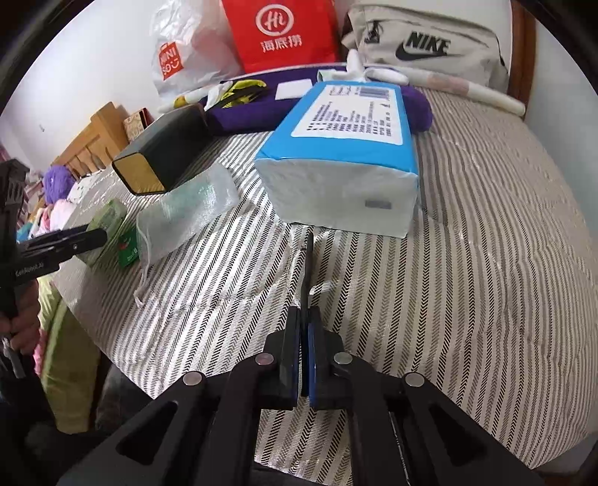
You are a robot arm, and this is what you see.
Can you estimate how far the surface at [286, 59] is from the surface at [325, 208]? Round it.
approximately 48 cm

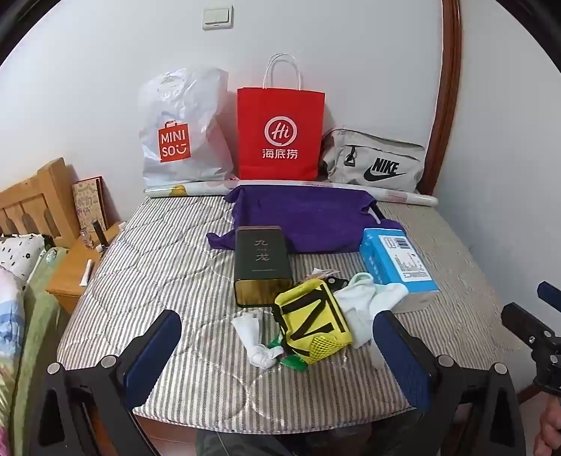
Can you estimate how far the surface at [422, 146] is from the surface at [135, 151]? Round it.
approximately 97 cm

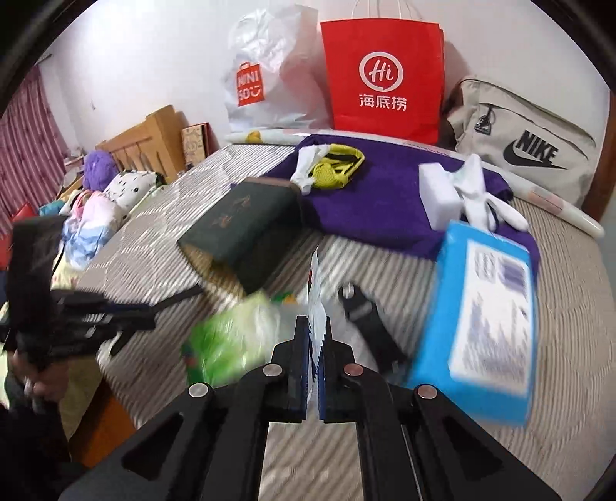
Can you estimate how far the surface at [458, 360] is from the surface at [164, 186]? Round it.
approximately 126 cm

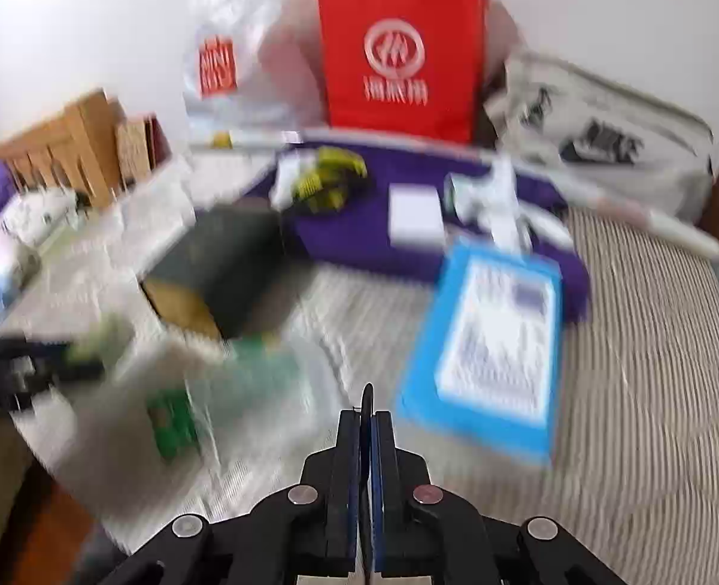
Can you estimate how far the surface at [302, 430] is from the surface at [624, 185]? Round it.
approximately 48 cm

